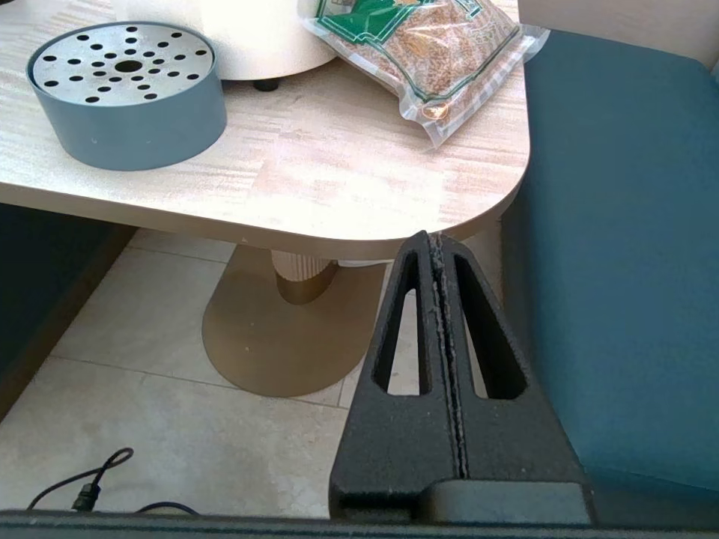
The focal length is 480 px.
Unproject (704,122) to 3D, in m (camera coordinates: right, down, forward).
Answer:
(0.739, -0.315, 0.985)

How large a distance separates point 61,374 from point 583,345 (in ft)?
3.25

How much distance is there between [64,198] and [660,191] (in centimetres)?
90.2

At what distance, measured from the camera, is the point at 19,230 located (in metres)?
0.86

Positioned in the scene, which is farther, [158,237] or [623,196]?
[158,237]

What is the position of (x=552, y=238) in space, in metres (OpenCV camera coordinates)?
(0.313, -0.050, 0.765)

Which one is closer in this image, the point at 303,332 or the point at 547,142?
the point at 547,142

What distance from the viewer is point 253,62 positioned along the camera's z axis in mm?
390

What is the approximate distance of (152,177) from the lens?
1.115ft

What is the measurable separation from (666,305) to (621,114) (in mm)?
507

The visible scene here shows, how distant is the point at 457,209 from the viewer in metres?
0.33

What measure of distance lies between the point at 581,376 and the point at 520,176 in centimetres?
35.6

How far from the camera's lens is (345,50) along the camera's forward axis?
373 mm

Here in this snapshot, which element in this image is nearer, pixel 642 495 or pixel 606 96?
pixel 642 495

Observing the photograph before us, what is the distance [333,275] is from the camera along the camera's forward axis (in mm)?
1155

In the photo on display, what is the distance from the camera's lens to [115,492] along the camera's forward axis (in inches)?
34.64

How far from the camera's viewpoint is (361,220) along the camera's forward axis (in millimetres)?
323
